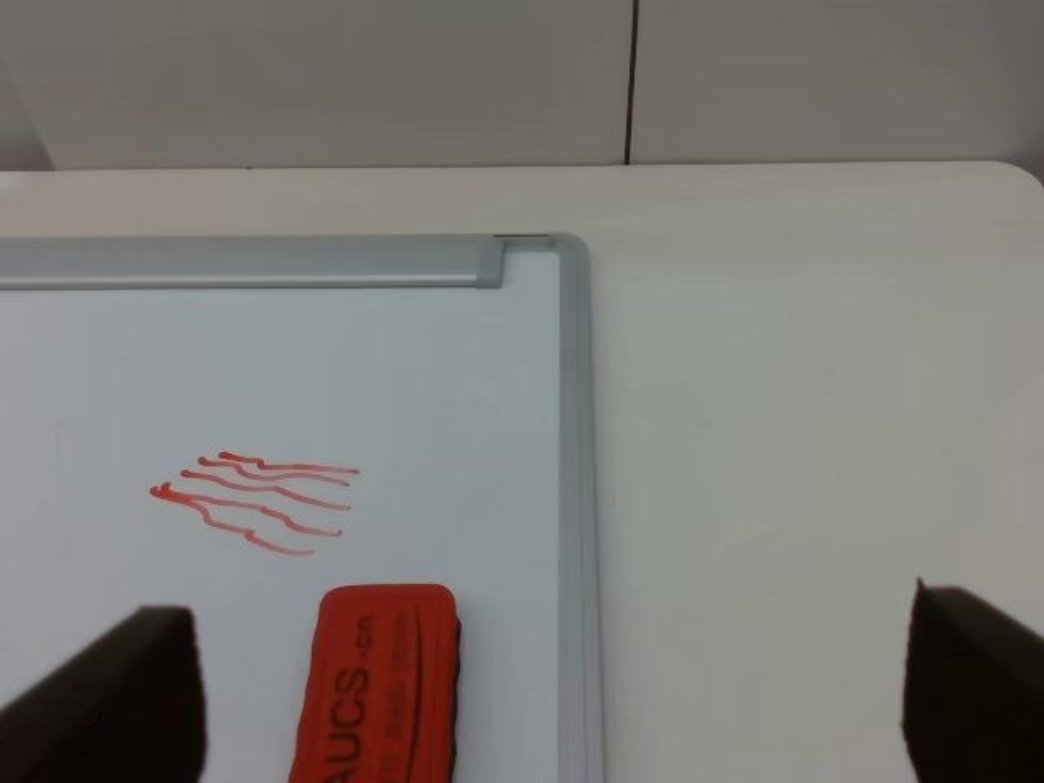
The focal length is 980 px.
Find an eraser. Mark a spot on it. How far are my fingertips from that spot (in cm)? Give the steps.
Where the fingertips would meet: at (557, 650), depth ≈ 12.0 cm
Eraser: at (374, 685), depth ≈ 36.7 cm
Forward = object depth - fingertip depth = 36.7 - 12.0 = 24.7 cm
Right of the fingertips ≈ -5.8 cm
Down from the fingertips ≈ 7.6 cm
Total distance = sqrt(forward^2 + right^2 + down^2) = sqrt(24.7^2 + (-5.8)^2 + 7.6^2) = 26.5 cm
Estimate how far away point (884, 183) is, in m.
0.65
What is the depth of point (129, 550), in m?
0.45
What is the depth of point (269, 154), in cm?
68.8
